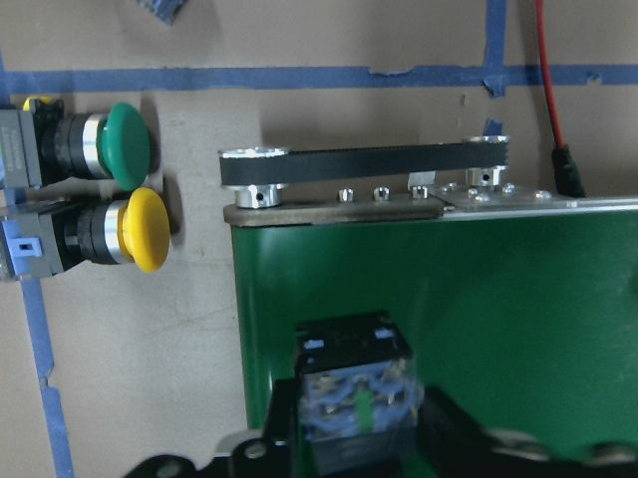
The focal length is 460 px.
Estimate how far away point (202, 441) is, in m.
0.268
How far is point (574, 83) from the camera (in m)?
0.233
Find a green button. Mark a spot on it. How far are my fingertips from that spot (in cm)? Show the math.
Where the fingertips would meet: pixel (357, 406), depth ~ 16.0 cm
Green button: pixel (125, 144), depth ~ 20.0 cm
Forward = object depth - fingertip depth = 20.0 - 16.0 = 4.0 cm
Right of the fingertips ~ -9.7 cm
Down from the fingertips ~ -9.9 cm
Distance = sqrt(forward**2 + right**2 + down**2) = sqrt(4.0**2 + (-9.7)**2 + (-9.9)**2) = 14.4 cm
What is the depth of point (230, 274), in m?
0.245
